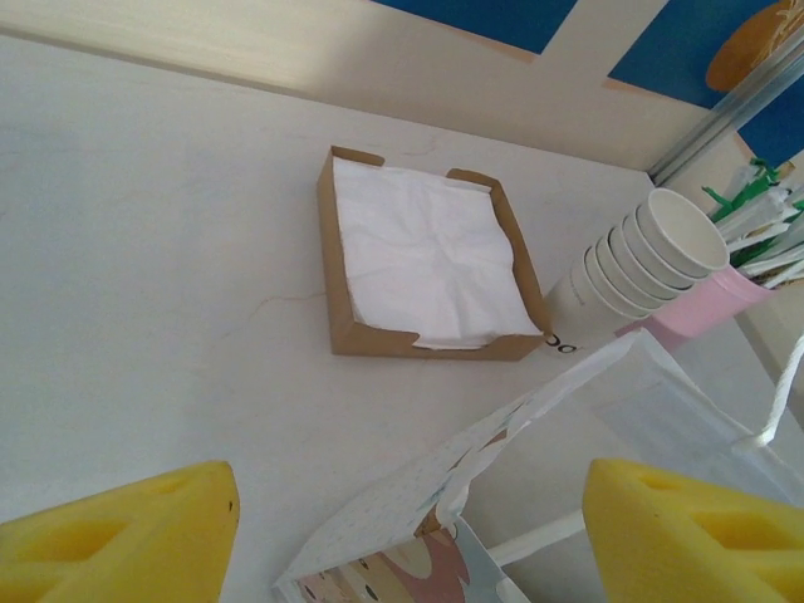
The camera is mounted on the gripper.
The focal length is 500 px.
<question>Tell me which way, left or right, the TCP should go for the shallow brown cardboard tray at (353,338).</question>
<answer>Left.</answer>
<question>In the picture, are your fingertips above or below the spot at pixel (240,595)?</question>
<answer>Above.</answer>
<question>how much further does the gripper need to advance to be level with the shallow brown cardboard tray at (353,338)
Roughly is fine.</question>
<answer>Roughly 29 centimetres.</answer>
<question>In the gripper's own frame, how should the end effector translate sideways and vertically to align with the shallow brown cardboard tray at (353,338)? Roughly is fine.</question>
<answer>Left 4 centimetres, down 13 centimetres.</answer>
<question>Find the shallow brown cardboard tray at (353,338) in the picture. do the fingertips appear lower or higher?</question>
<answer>Lower.</answer>
